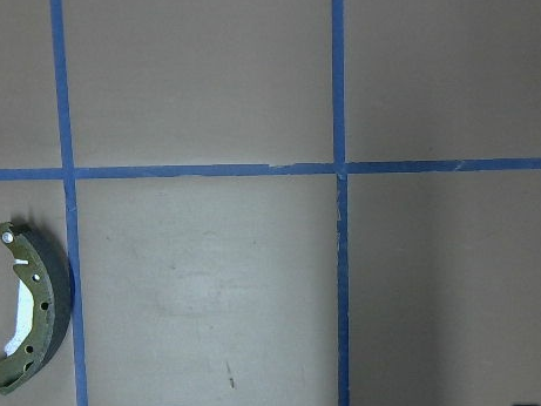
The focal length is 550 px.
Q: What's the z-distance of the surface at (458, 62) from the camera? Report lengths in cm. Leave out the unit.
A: 45.7
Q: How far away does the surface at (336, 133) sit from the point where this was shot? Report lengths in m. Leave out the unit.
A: 0.471
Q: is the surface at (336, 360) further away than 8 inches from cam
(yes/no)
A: yes
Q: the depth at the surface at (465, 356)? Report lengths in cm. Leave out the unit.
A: 48.8
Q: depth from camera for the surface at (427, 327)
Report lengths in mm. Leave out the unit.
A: 487
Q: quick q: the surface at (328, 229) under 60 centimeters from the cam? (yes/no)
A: yes
